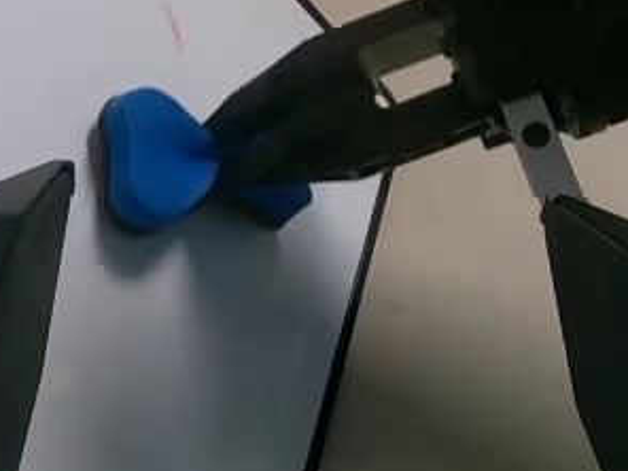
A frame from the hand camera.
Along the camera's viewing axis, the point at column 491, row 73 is 9 inches out.
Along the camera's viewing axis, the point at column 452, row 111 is 9 inches out.
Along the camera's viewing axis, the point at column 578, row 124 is 9 inches out.
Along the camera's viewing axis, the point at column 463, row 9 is 9 inches out.
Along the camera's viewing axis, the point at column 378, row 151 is 10 inches out.
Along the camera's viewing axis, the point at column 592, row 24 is 8 inches out.
